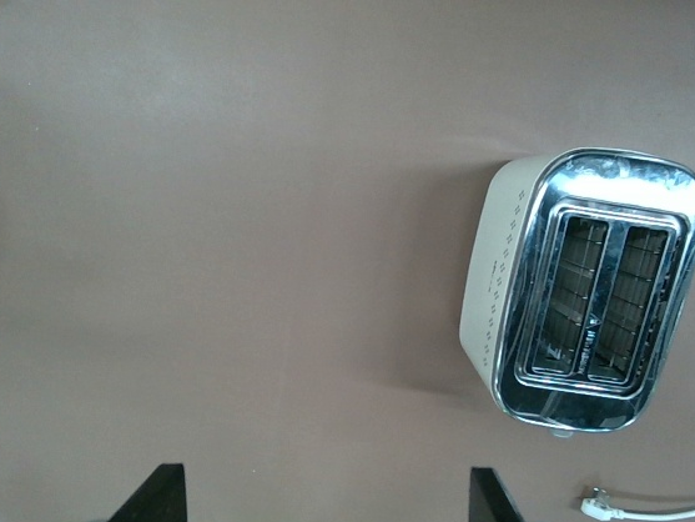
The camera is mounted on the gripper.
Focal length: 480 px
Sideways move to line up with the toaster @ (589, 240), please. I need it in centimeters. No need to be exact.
Right: 21 cm

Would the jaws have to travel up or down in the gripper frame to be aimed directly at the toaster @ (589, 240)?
Up

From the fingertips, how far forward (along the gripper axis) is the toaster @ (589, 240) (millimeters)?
268 mm

